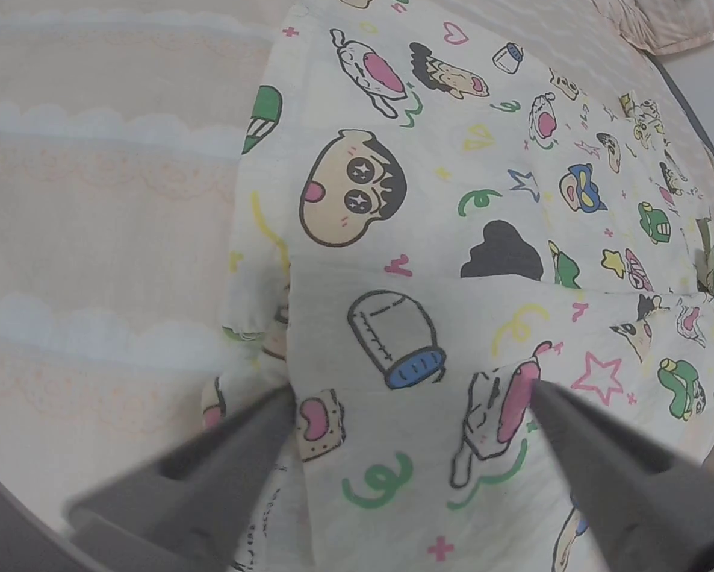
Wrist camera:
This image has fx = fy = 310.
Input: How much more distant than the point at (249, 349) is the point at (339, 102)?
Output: 0.026 m.
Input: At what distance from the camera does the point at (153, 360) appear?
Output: 0.090 m.
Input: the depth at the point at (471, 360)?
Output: 0.095 m.
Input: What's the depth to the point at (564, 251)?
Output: 0.152 m.
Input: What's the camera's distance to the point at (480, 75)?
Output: 0.171 m.
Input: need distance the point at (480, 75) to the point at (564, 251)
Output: 0.133 m.
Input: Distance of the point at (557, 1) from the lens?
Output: 0.345 m.
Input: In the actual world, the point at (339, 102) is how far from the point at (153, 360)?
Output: 0.122 m.
